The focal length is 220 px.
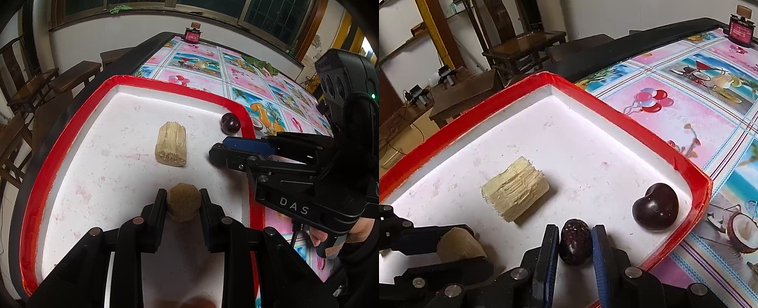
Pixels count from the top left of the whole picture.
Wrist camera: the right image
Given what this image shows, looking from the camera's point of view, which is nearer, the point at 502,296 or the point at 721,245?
the point at 502,296

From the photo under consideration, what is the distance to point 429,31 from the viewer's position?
1287 millimetres

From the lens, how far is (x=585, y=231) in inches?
4.49

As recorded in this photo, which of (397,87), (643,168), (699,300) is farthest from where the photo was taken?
(397,87)

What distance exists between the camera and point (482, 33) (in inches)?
52.60

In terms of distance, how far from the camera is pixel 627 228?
0.426 feet

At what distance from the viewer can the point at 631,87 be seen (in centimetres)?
23.8

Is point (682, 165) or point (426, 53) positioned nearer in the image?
point (682, 165)

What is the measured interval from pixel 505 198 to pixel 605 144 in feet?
0.306

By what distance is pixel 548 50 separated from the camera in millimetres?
1118

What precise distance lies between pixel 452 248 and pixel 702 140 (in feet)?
0.690

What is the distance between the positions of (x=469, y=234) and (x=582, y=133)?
124 mm

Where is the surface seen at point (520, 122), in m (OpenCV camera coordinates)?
(-0.050, -0.033, 0.223)

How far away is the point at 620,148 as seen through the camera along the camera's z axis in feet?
0.568

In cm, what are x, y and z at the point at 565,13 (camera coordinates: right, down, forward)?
(-2.9, -128.8, 170.3)

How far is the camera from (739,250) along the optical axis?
0.103 metres

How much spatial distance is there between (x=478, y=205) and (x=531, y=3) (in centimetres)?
171.6
